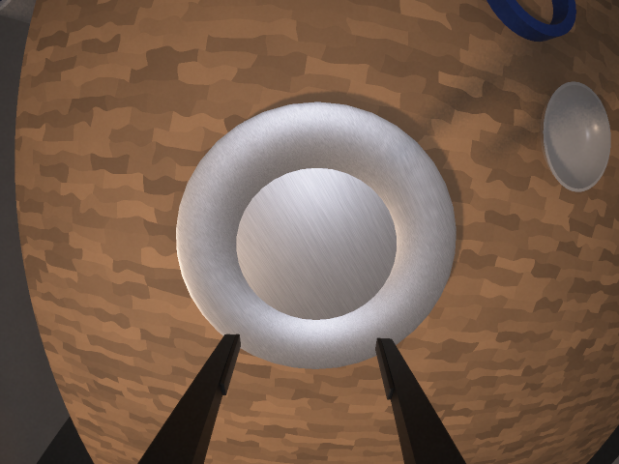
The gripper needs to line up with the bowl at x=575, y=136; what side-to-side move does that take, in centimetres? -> Roughly 25.4 centimetres right.
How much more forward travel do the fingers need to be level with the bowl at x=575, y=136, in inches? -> Still 5.2 inches.
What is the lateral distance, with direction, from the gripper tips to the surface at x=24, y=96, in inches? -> 11.6 inches left or so.
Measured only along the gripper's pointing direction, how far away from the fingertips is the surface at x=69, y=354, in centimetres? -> Around 11.6 centimetres to go.
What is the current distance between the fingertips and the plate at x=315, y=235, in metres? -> 0.124 metres.
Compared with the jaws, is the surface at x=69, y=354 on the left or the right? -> Left, no doubt.
